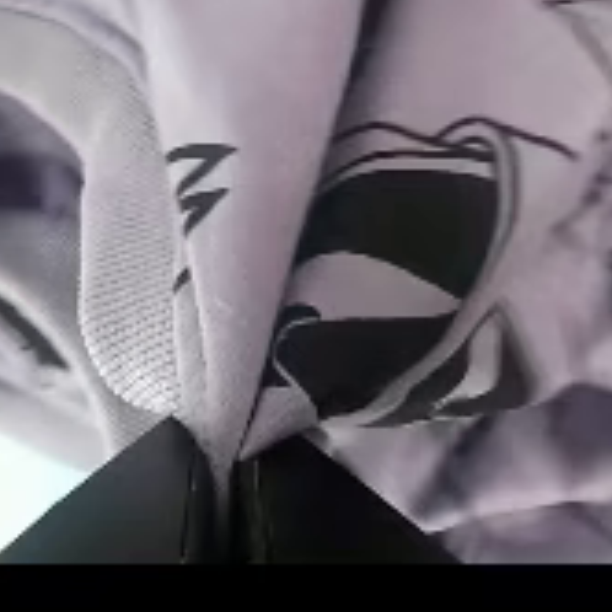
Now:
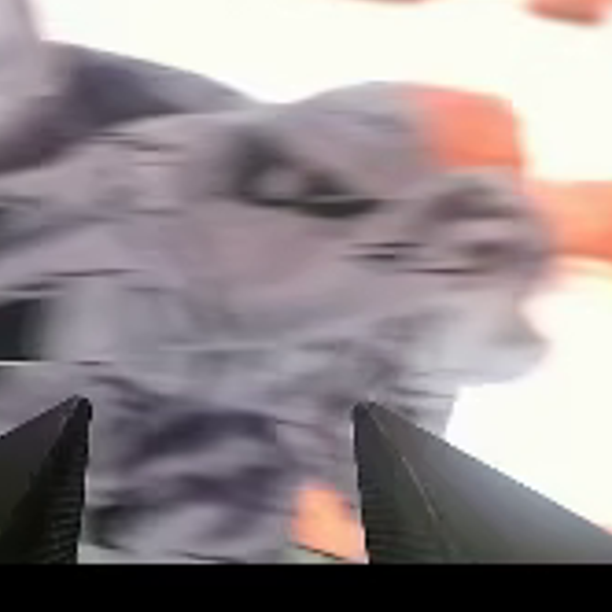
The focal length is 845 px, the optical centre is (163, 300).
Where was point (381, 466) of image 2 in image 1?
on the gripper
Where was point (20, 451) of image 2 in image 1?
on the gripper
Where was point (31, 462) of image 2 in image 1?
on the gripper
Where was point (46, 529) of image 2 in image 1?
on the gripper
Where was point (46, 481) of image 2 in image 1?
on the gripper
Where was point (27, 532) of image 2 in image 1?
on the gripper
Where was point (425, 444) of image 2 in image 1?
on the gripper
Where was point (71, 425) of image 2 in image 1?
on the gripper
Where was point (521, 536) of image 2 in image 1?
on the gripper
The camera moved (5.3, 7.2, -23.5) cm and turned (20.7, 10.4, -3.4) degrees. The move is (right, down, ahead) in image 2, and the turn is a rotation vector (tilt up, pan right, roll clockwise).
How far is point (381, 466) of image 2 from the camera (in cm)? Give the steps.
Same point in image 1: it moves with the camera, so can't triangulate
Estimated depth ≈ 14.6 cm
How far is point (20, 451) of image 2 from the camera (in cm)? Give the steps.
Same point in image 1: it moves with the camera, so can't triangulate
Estimated depth ≈ 13.5 cm
